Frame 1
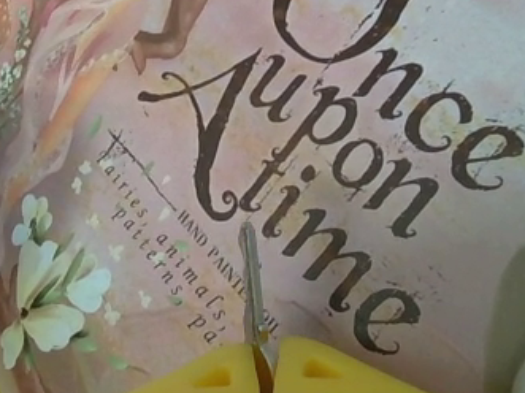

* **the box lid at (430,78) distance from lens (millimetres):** 93
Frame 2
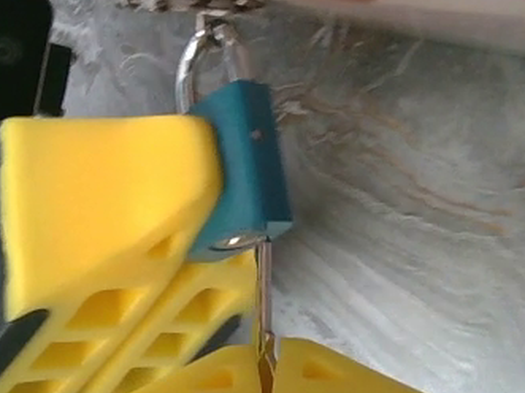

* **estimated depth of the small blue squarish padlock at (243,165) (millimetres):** 96
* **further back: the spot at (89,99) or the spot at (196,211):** spot at (89,99)
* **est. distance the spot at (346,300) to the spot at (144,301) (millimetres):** 66
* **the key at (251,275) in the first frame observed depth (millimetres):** 104
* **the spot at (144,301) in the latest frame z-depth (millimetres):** 108
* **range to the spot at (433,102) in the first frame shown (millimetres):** 92
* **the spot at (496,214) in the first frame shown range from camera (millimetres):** 85
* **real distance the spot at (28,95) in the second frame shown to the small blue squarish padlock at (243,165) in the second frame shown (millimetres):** 103
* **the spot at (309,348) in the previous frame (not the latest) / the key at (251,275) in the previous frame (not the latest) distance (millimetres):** 21
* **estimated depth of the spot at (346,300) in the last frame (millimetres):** 159
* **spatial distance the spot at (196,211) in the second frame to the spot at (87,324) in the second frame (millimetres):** 28
